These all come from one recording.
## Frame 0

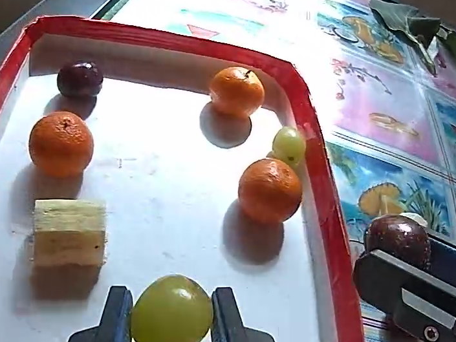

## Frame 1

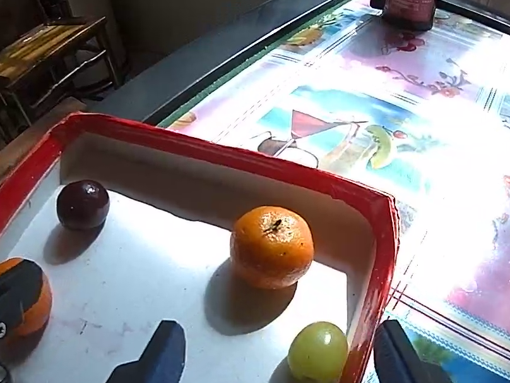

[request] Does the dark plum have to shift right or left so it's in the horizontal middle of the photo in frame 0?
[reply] Right
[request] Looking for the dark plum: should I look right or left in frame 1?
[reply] Left
